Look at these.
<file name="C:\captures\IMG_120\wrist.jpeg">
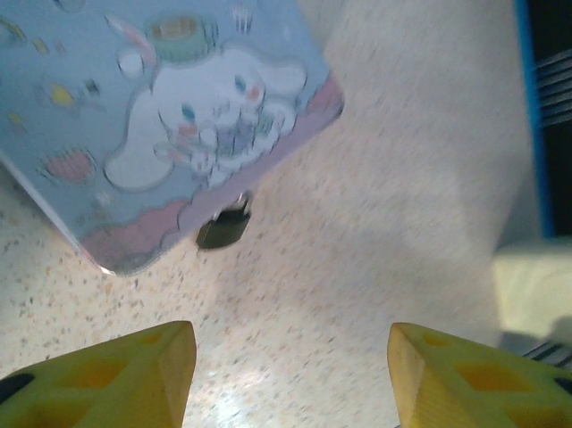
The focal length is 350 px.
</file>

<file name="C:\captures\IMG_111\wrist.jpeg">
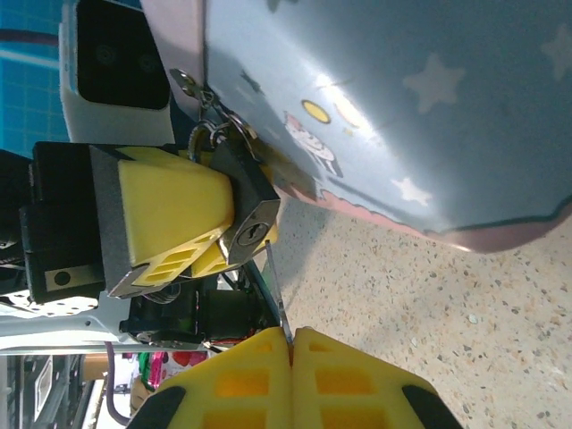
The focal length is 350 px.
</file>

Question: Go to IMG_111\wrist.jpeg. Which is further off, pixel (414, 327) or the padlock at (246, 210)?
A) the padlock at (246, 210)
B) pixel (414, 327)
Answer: B

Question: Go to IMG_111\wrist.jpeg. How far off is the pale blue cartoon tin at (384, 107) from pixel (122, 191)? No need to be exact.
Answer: 4 in

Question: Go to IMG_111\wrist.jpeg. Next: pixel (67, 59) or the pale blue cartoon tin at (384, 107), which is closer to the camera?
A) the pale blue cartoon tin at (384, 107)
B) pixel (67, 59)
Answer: A

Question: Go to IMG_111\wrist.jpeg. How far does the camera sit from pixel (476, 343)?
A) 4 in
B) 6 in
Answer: B

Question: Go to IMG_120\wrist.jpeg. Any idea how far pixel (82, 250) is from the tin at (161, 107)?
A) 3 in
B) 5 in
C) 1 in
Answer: A

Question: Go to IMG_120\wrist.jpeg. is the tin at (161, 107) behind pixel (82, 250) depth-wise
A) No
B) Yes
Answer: B

